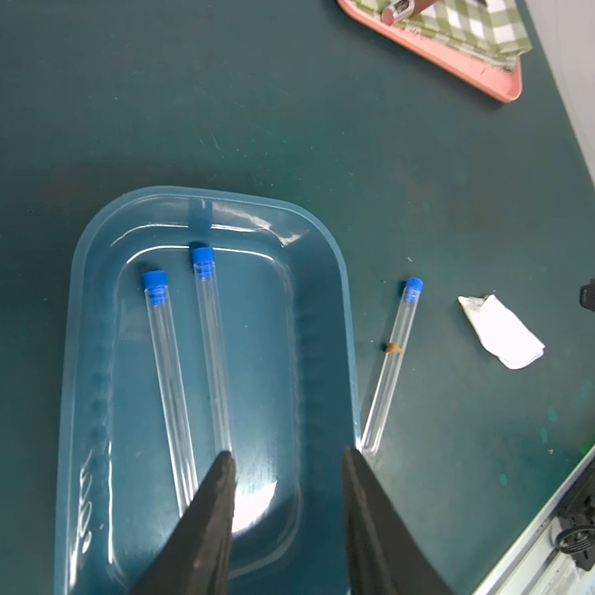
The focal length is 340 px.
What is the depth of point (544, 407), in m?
0.392
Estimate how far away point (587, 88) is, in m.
0.533
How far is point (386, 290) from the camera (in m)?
0.328
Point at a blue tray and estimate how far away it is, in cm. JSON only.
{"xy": [270, 331], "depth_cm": 26.9}
